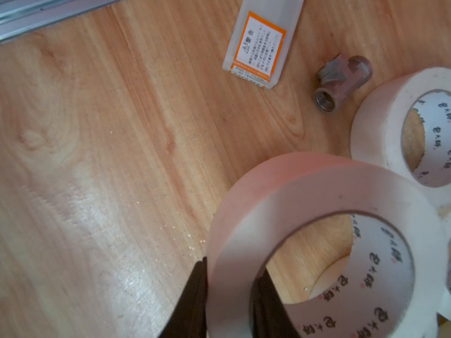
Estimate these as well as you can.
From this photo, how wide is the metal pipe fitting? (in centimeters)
3 cm
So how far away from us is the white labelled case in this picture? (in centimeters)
15 cm
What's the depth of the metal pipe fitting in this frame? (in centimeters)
16 cm
